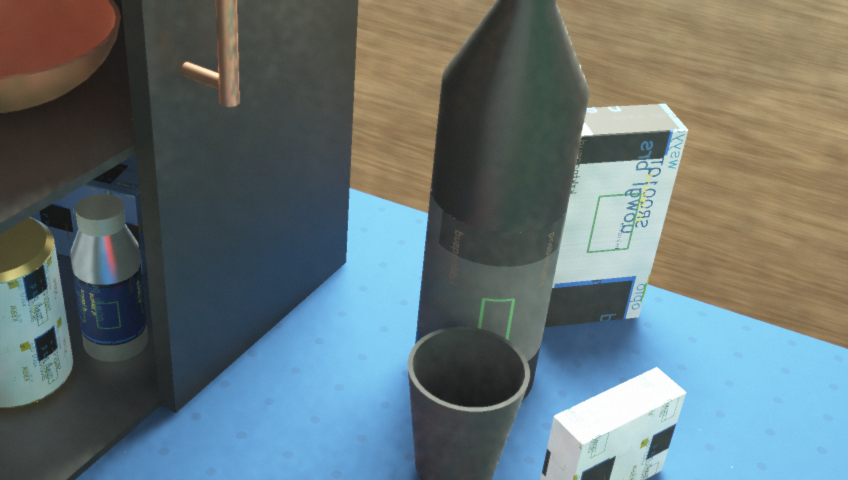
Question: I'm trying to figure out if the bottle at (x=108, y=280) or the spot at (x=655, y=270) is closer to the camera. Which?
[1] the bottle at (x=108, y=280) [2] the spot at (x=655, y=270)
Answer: [1] the bottle at (x=108, y=280)

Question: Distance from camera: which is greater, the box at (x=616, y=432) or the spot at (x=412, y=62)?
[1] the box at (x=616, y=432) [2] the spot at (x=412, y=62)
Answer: [2] the spot at (x=412, y=62)

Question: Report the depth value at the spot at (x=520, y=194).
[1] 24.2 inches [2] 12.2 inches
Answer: [1] 24.2 inches

